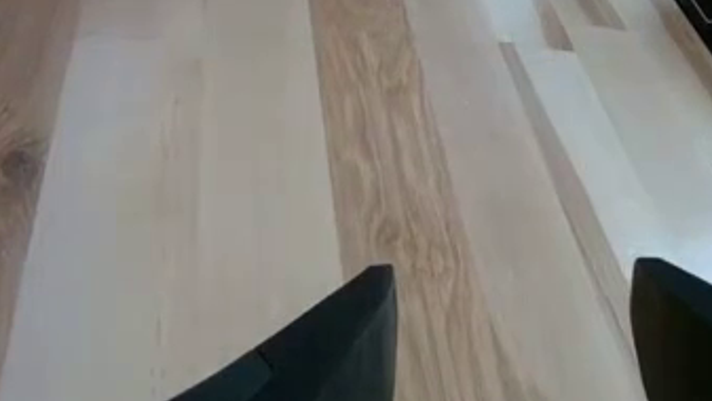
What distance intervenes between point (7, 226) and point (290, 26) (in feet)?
0.45

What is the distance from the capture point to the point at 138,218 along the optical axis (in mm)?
220

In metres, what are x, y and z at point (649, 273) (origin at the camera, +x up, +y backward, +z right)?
(-0.011, -0.096, 0.043)

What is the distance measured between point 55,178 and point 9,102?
0.118ft

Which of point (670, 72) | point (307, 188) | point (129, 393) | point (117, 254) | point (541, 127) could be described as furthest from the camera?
point (670, 72)

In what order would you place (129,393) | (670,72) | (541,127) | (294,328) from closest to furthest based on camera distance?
(294,328) → (129,393) → (541,127) → (670,72)

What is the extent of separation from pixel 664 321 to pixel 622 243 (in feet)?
0.59

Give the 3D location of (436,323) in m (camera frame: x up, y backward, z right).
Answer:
(-0.039, -0.217, 0.026)

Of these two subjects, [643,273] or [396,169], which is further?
[396,169]

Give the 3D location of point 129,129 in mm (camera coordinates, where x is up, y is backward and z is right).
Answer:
(24, -241, -74)

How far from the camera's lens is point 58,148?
23.0 centimetres

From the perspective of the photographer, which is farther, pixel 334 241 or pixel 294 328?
pixel 334 241

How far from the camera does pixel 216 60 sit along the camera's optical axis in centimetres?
27.2

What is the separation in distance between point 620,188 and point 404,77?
10.4 centimetres

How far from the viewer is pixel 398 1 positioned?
0.33 metres

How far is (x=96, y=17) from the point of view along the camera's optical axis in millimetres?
272

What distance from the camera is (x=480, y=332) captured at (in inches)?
8.61

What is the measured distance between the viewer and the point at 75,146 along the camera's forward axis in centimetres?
23.2

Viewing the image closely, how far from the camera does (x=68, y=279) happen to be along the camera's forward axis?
202 millimetres

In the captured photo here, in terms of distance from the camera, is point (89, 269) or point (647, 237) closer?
point (89, 269)

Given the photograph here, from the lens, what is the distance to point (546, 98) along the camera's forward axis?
0.30 m

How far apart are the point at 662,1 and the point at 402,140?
0.24 m
